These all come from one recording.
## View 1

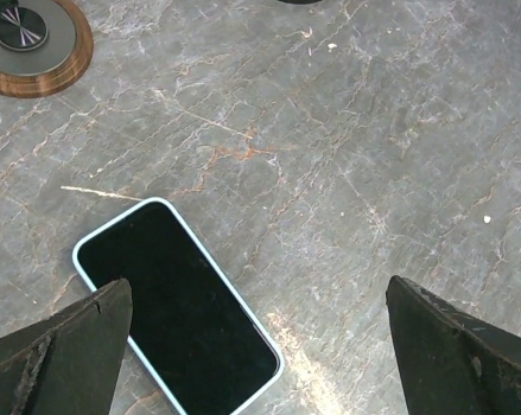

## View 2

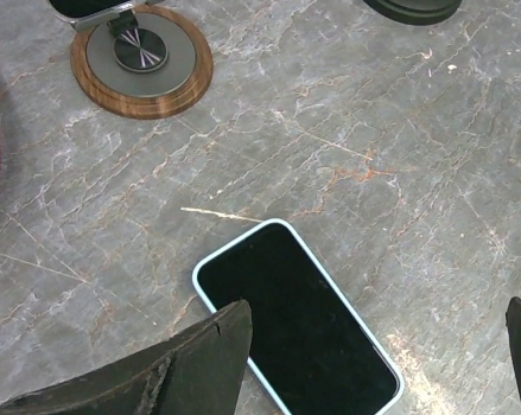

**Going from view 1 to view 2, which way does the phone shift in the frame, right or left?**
right

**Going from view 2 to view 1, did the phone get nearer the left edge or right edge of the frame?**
left edge

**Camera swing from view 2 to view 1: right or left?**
right

